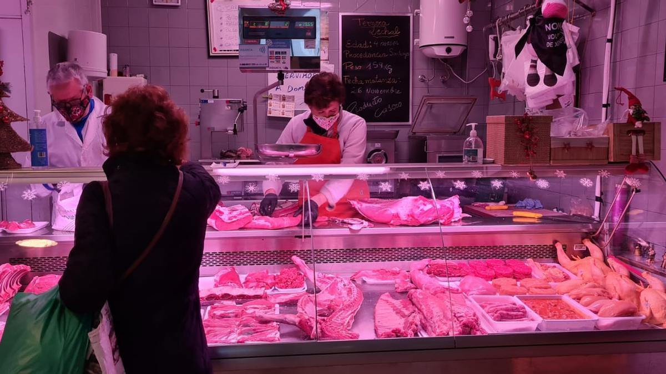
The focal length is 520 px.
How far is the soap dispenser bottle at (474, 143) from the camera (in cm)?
303.3
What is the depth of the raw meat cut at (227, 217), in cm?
295.9
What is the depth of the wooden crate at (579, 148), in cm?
293.6
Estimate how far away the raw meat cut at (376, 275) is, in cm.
300.8
